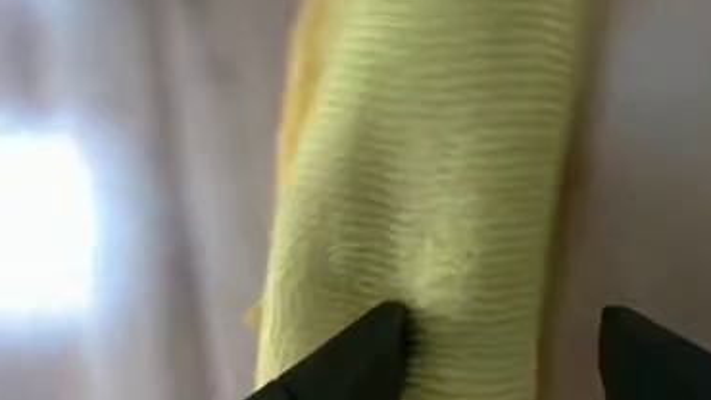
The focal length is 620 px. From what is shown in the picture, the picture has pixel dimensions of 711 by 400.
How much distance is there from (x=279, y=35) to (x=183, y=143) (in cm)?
3.6

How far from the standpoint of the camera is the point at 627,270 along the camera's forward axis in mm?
105

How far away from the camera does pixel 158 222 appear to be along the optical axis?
16.2 centimetres

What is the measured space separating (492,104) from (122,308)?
10.9cm

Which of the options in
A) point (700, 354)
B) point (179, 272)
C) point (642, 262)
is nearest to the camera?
point (700, 354)

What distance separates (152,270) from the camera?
161 mm

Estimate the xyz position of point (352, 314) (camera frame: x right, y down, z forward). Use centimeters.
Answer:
(0.0, 2.1, 11.7)

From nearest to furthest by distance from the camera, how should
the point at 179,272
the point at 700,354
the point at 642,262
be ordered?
the point at 700,354, the point at 642,262, the point at 179,272

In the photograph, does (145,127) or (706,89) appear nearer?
(706,89)

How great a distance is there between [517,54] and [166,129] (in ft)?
0.30

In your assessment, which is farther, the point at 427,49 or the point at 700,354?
the point at 427,49

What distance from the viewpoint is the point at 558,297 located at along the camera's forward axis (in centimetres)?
11.1

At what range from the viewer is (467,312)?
0.11 meters

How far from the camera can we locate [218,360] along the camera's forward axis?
149mm

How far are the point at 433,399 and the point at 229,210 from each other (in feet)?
0.22

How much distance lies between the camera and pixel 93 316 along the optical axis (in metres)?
0.17

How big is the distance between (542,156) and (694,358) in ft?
0.15

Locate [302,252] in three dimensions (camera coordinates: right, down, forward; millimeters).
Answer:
(-9, 10, 121)

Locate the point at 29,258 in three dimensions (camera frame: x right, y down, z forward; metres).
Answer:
(-0.087, 0.016, 0.184)

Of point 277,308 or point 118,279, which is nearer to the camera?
point 277,308

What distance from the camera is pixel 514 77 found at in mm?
110

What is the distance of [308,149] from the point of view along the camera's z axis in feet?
0.41
